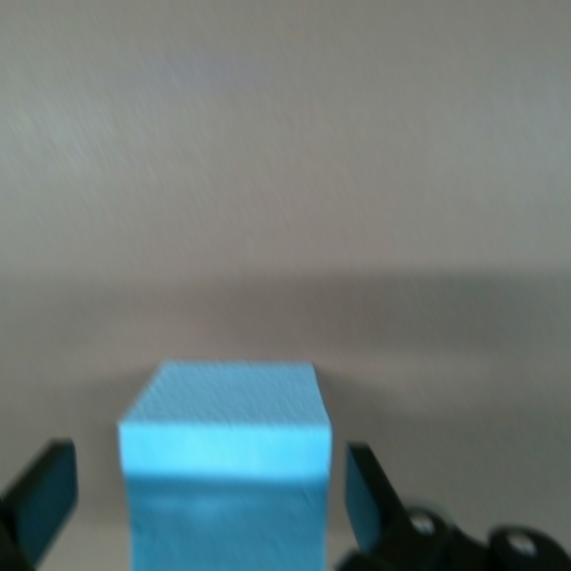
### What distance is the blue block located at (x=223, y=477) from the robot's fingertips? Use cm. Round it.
3

